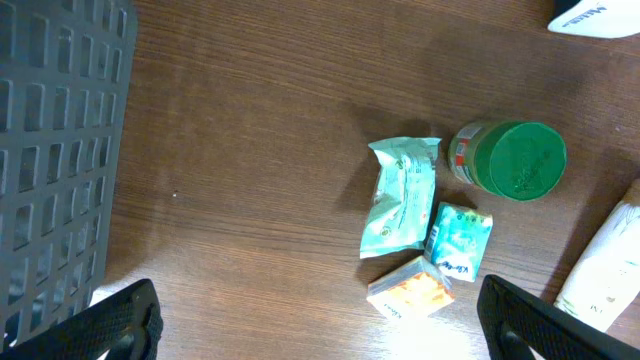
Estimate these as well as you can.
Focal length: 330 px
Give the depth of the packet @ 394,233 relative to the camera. 0.317 m
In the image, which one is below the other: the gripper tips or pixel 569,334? pixel 569,334
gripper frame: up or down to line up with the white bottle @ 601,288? down
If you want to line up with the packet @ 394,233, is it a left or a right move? right
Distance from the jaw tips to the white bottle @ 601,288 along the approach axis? 0.199 m
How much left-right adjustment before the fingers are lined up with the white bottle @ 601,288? right 0.313 m
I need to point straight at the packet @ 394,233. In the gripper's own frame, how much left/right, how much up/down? right 0.072 m, down 0.114 m
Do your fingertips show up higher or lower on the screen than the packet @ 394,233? lower
